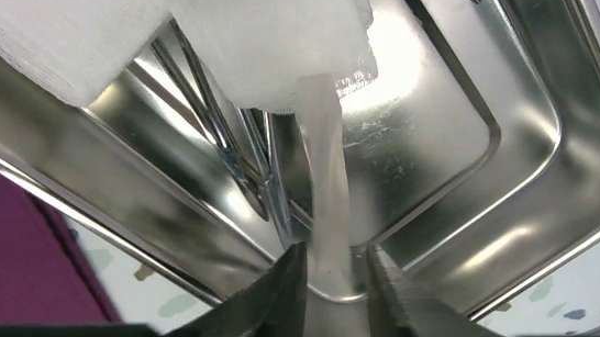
How far is the purple cloth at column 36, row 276 from me, looking through this camera? A rough figure will do.
Answer: 7 inches
Is the purple cloth to the gripper's left or to its right?
Answer: Left
